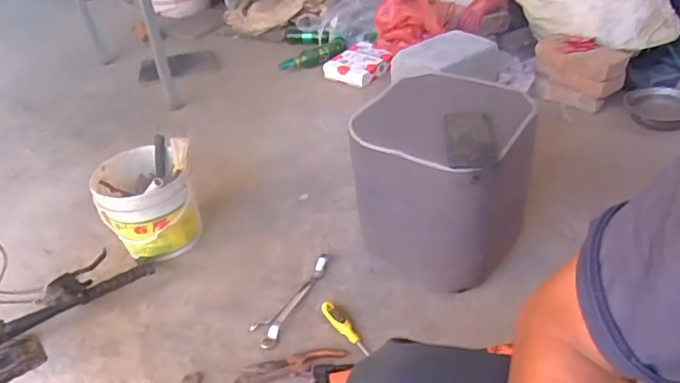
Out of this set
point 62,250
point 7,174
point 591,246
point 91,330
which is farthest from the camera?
point 7,174

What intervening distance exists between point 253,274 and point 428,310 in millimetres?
376

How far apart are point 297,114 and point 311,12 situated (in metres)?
0.587

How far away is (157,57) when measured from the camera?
1.703 m

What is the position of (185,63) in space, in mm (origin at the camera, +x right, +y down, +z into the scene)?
(-572, -474, 1961)

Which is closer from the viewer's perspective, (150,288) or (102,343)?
(102,343)

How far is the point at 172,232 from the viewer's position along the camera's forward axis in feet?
3.837

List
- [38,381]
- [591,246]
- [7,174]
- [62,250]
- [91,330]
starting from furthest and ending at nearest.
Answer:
[7,174], [62,250], [91,330], [38,381], [591,246]

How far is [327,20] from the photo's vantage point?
6.497 feet

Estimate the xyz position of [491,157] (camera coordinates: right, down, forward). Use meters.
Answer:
(0.242, -0.054, 0.836)

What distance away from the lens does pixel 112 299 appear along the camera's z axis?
111.5 centimetres

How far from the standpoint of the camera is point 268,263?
114.7 centimetres

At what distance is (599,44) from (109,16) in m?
1.565

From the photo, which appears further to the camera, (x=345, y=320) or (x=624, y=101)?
(x=624, y=101)

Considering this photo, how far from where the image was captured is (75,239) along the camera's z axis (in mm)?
1303

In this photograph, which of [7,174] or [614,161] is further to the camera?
[7,174]

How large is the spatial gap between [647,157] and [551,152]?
0.754ft

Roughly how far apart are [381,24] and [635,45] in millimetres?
770

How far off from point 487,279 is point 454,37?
77.3 centimetres

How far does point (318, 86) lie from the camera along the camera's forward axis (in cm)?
178.6

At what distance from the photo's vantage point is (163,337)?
103.4 cm

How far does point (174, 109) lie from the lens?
5.762 feet

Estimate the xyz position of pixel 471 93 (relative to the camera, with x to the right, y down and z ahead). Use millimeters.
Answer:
(242, -179, 959)
